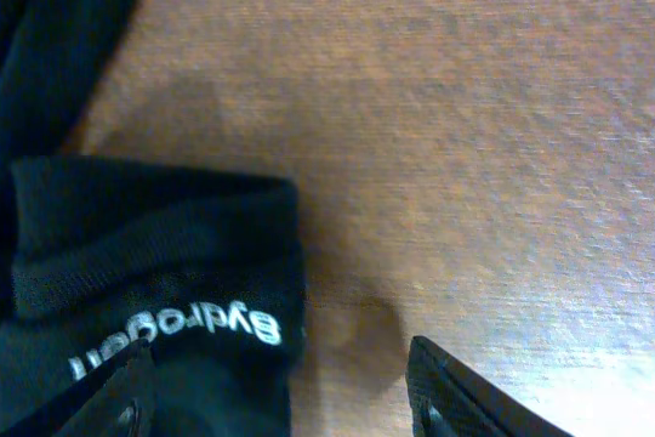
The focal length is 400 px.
the black garment @ (90, 244) in-plane gripper correction: Left: 1.7 in, up: 1.1 in
